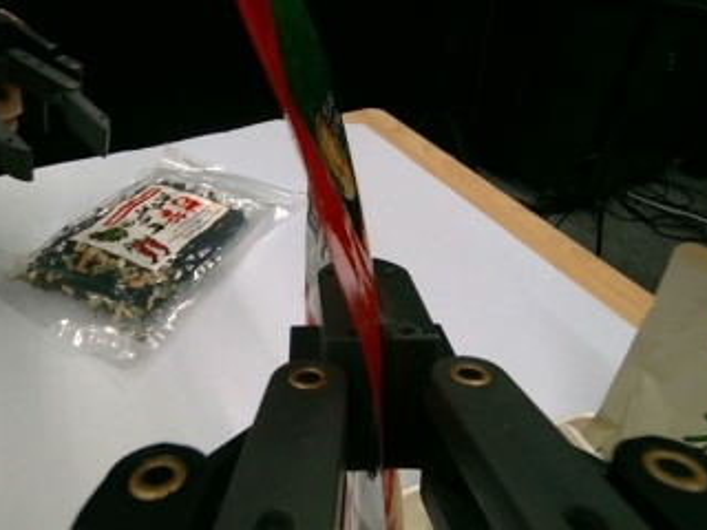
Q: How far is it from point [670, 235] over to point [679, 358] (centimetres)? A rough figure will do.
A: ~171 cm
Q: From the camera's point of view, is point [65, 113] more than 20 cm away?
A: yep
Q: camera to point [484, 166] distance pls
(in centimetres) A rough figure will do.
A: ~187 cm
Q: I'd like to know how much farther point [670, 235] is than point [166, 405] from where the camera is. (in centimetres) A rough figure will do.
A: ~136 cm
